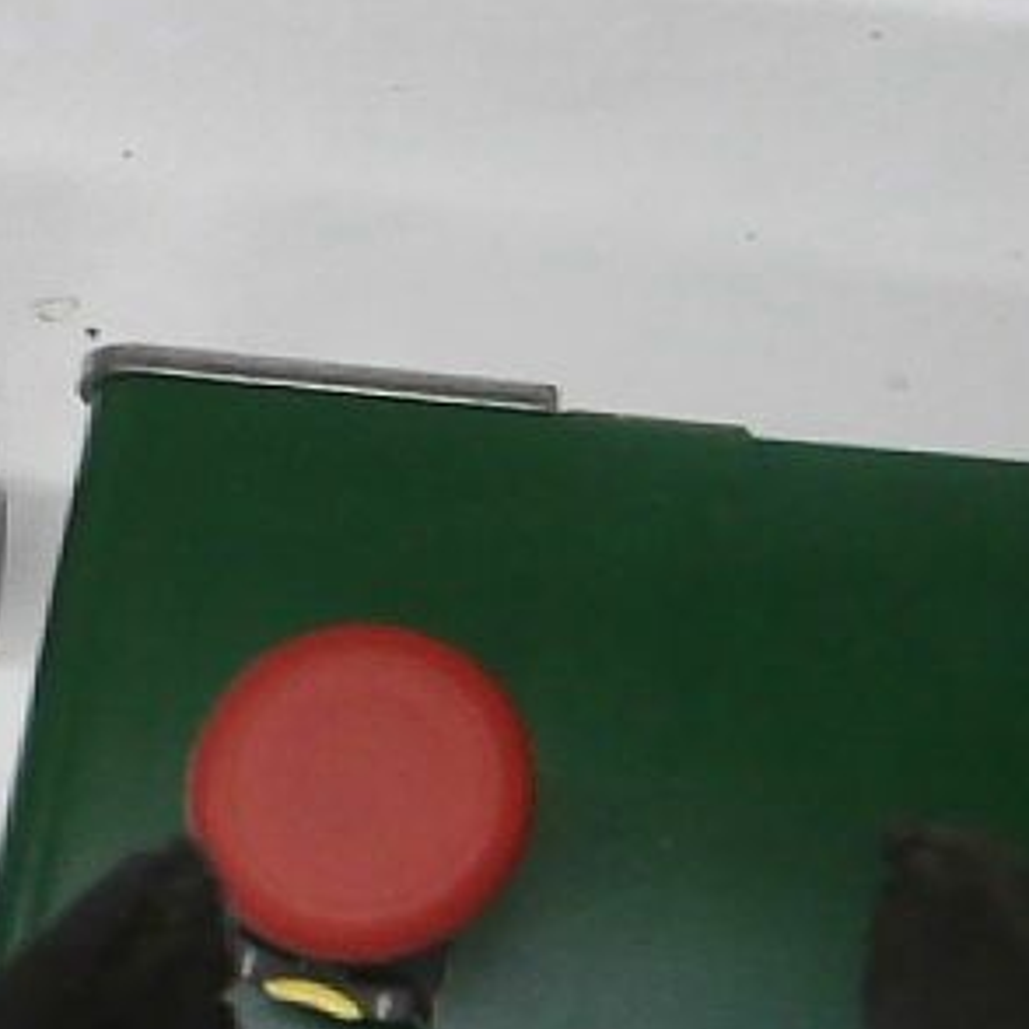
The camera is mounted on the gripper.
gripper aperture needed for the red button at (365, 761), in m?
0.041 metres
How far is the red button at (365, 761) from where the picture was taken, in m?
0.209 metres
